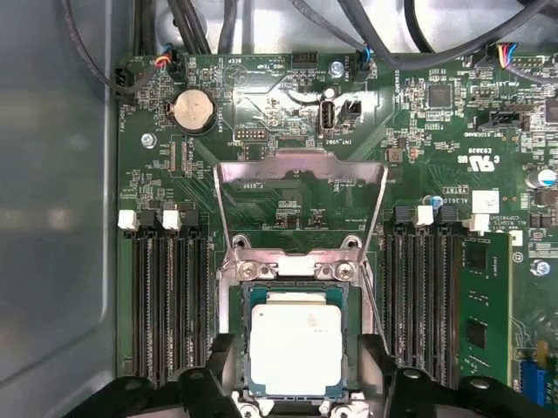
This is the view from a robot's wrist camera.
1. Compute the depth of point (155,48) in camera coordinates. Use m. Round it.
0.19m.
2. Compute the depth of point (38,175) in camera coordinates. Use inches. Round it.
5in.
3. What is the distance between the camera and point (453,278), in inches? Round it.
7in.
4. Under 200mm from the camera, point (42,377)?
Yes.
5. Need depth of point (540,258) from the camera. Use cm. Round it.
17cm.
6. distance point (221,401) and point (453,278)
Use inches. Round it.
5in.
